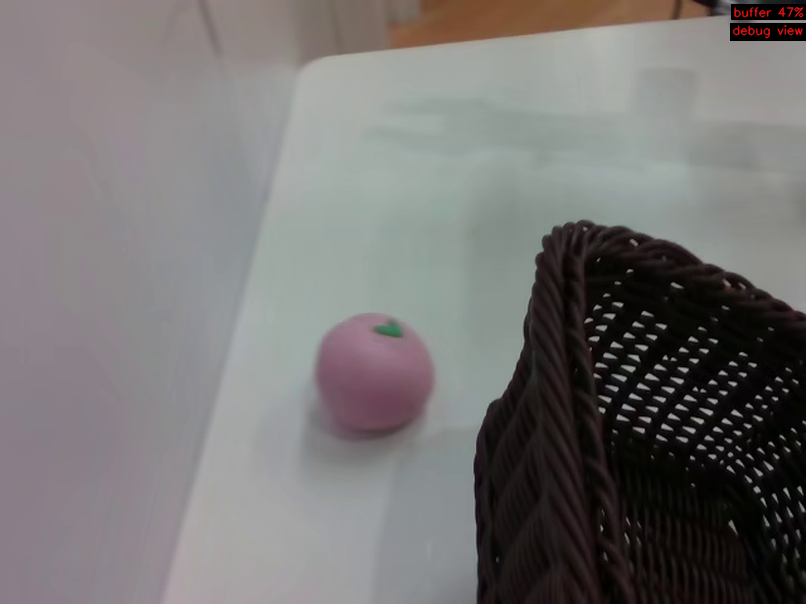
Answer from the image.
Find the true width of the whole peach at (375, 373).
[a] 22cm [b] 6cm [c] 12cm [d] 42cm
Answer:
[b] 6cm
